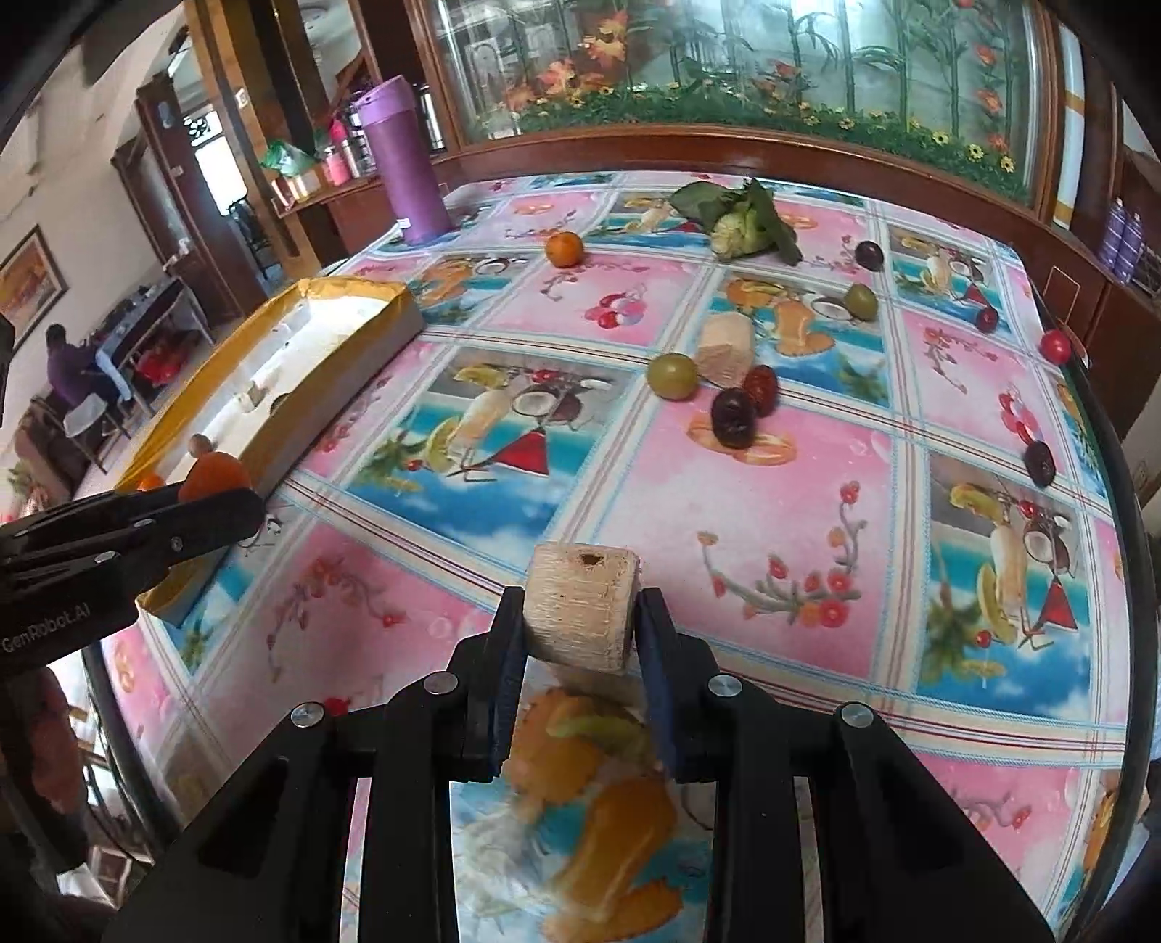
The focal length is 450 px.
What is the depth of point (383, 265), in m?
0.440
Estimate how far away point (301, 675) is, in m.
0.160
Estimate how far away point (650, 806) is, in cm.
11.6
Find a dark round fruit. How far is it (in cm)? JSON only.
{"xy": [731, 410], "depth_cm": 18.5}
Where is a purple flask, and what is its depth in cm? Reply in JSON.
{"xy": [408, 149], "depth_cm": 37.1}
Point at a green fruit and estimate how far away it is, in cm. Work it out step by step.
Pixel: (671, 374)
Endpoints: (646, 376), (697, 376)
Span in the image = 697 − 646 = 51 px
True span ≈ 2.5 cm
Depth = focal length × true span ÷ span in the image = 450 × 2.5 ÷ 51 = 22.1 cm
